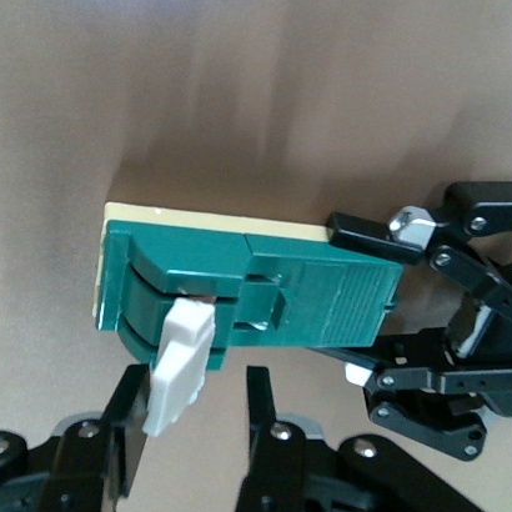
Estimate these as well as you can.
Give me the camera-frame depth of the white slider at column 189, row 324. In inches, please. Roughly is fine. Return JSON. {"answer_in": 6}
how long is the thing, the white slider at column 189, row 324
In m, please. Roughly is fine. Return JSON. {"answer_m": 0.04}
